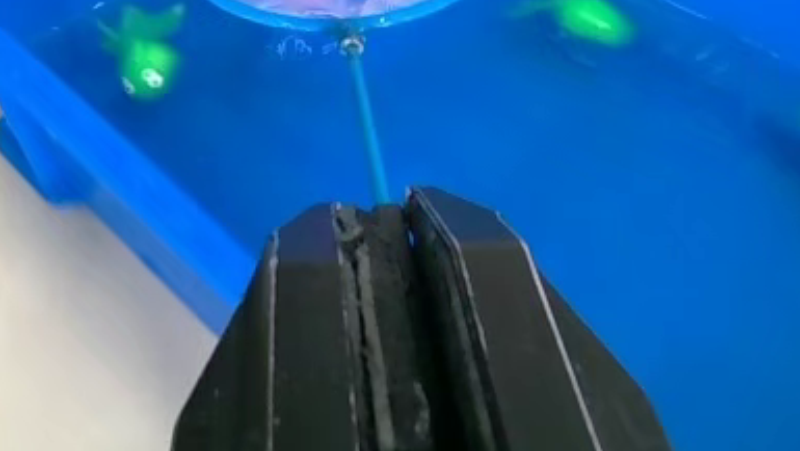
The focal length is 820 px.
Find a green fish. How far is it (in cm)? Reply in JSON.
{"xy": [148, 61], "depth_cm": 26.2}
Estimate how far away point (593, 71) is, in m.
0.260
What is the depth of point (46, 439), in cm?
21.9
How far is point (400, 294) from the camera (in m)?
0.074
